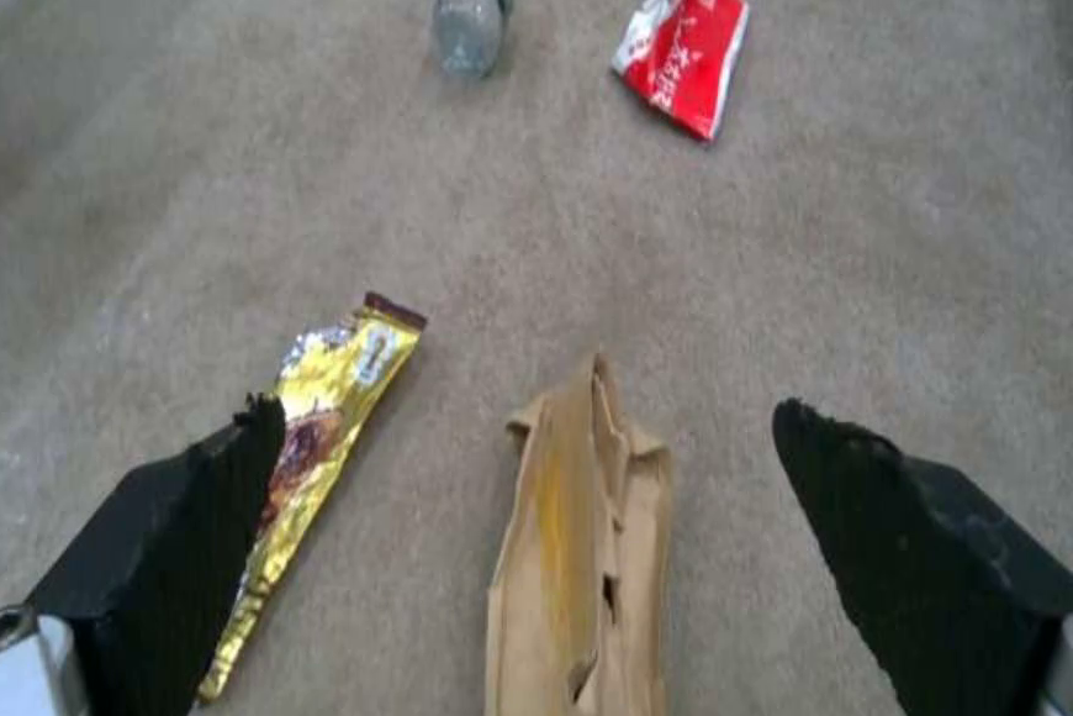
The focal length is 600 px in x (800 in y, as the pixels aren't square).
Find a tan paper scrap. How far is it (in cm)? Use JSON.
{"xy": [579, 620], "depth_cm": 25.9}
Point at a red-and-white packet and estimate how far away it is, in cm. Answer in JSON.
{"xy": [682, 52], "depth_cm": 50.5}
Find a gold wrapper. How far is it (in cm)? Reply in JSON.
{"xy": [321, 433], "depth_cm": 35.9}
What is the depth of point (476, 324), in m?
0.407
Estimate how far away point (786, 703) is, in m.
0.289
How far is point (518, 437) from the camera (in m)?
0.316
